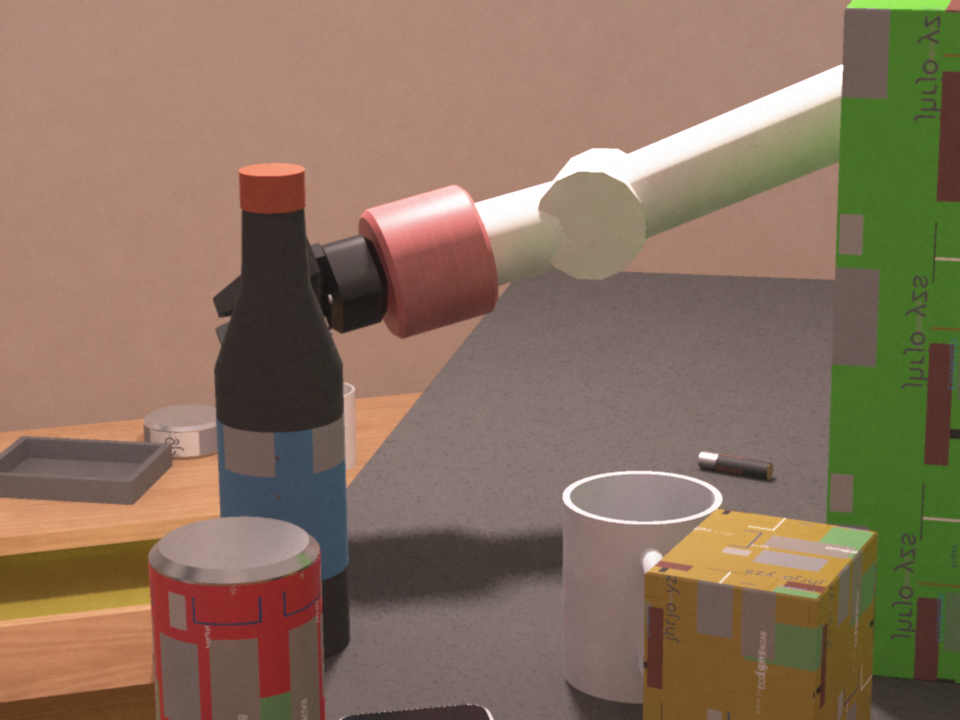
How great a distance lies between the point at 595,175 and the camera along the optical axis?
3.833ft

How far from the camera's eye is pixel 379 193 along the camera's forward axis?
154.18 inches

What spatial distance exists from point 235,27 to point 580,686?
2.878 meters

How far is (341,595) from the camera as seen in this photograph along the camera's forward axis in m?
1.056

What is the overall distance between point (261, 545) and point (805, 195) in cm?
339.5

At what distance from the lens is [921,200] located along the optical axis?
96.5 cm

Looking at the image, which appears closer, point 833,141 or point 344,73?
point 833,141

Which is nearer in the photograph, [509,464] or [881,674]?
[881,674]

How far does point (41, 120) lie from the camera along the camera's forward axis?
3713mm

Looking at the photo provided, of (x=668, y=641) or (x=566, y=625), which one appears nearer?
(x=668, y=641)

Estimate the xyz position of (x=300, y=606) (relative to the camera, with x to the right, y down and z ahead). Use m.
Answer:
(-0.068, 0.094, 0.845)

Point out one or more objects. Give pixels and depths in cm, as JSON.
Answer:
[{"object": "battery", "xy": [735, 465], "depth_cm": 130.2}]

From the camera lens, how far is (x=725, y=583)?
790 mm

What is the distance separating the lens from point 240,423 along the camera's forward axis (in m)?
1.019

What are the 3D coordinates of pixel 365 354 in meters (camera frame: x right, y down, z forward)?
(-0.205, -0.010, 3.987)

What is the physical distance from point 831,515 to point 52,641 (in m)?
1.036

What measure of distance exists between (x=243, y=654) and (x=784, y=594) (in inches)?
8.10

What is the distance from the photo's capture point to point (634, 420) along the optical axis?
1.412 meters
